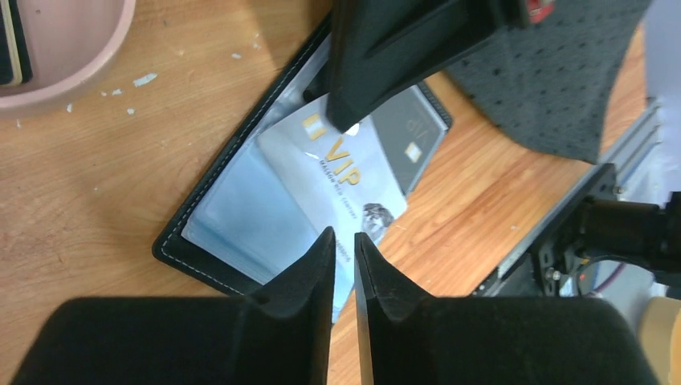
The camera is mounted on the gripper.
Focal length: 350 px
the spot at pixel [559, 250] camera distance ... 0.34 m
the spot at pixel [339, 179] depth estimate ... 0.18 m
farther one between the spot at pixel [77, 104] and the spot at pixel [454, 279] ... the spot at pixel [454, 279]
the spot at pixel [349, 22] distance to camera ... 0.13 m
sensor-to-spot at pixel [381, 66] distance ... 0.15 m
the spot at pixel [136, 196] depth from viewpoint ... 0.13 m
